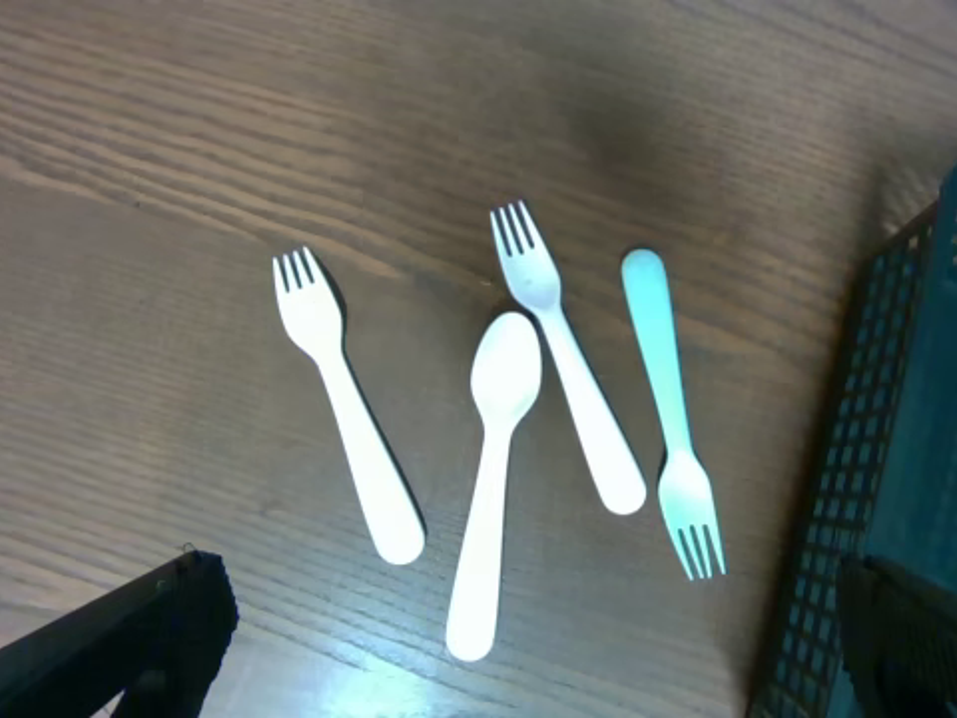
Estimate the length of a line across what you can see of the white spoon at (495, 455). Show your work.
True size ≈ 16.3 cm
Endpoints: (470, 661), (513, 313)
Size in pixels = √((513 − 470)² + (661 − 313)²) = 351 px
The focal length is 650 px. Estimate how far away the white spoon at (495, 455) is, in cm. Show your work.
Distance from the camera = focal length × true size ÷ size in pixels = 650 × 16.3 ÷ 351 = 30.2 cm
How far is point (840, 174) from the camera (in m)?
0.348
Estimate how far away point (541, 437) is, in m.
0.314
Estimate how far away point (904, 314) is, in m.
0.269
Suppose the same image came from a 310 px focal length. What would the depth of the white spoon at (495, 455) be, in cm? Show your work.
Distance from the camera = focal length × true size ÷ size in pixels = 310 × 16.3 ÷ 351 = 14.4 cm
